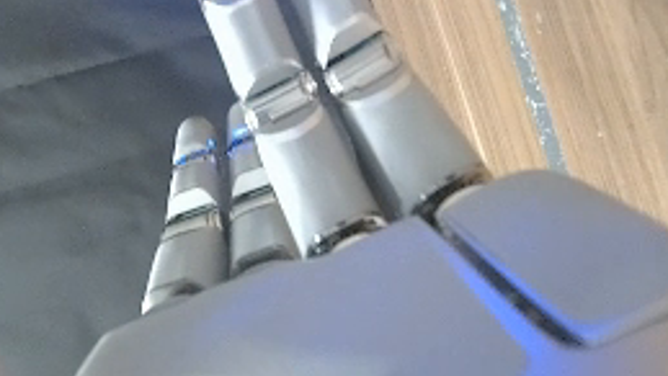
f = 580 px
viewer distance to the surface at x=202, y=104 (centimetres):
49
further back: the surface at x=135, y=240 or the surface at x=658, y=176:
surface at x=135, y=240
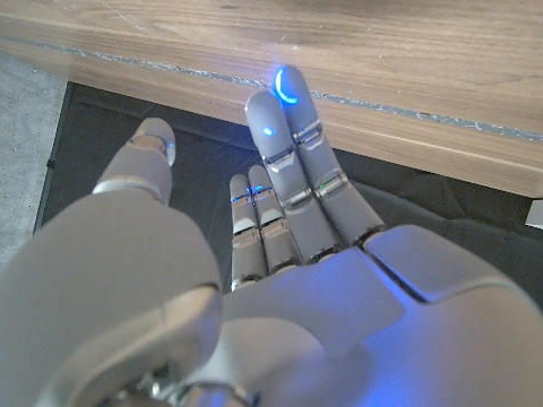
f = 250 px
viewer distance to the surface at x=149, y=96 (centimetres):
65
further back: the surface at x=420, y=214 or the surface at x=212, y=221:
surface at x=212, y=221
